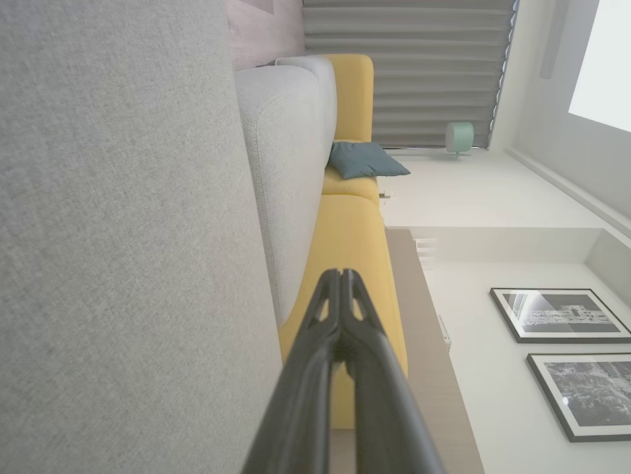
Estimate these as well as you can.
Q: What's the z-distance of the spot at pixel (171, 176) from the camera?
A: Around 23.5cm.
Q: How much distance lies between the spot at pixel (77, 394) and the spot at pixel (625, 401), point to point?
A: Around 178.8cm.
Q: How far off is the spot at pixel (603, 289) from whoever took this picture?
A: Around 177.0cm.
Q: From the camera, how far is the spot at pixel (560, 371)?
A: Around 128.2cm.
